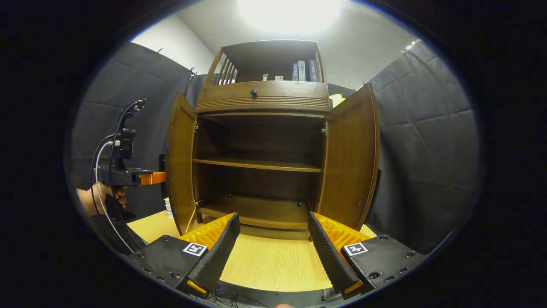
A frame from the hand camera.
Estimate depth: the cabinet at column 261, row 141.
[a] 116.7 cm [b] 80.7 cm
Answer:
b
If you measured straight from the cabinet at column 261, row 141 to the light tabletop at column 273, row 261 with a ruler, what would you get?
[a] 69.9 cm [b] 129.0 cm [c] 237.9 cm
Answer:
a
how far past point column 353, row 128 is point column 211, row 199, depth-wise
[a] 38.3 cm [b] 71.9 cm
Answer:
a
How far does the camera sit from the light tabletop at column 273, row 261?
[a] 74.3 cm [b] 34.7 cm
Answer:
b
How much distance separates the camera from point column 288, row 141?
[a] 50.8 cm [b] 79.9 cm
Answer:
b
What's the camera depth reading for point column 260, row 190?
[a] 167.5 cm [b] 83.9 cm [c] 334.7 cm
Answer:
b
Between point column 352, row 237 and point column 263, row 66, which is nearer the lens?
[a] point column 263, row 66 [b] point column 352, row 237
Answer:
b
